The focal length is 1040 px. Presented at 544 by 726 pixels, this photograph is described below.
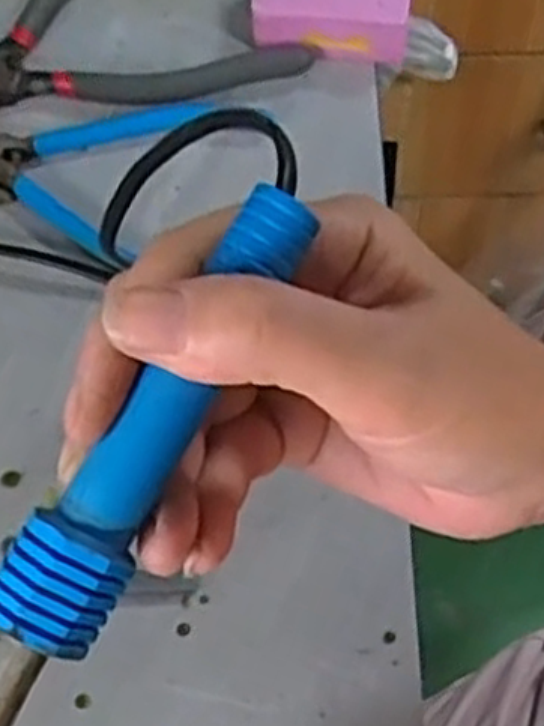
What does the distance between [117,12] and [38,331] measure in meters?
0.195

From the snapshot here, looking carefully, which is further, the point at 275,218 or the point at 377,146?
the point at 377,146

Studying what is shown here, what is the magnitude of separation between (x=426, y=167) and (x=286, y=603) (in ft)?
1.932

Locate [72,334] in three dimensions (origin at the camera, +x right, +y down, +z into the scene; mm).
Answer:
(-81, -11, 444)

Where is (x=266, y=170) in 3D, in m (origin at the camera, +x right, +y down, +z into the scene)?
(-0.001, -0.092, 0.516)

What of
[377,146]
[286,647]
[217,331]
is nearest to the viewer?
[217,331]

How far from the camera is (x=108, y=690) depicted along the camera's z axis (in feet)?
1.199

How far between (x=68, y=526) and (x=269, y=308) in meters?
0.063

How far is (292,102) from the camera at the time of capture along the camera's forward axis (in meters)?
0.503

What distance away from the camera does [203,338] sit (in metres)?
0.212

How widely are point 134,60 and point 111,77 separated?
18 mm

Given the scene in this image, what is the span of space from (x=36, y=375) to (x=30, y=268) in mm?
53

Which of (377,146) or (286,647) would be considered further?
(377,146)

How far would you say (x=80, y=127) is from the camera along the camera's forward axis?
1.648ft

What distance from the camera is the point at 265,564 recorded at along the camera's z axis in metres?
0.387

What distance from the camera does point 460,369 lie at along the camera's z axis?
228mm

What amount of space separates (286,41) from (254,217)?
1.045 ft

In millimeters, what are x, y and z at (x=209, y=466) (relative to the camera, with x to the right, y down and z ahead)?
(-15, 25, 249)

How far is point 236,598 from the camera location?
1.250ft

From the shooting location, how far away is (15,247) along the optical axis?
0.467m

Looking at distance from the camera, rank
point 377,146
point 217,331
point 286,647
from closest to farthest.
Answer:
point 217,331
point 286,647
point 377,146

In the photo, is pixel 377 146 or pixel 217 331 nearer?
pixel 217 331

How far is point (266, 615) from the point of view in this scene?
14.86 inches
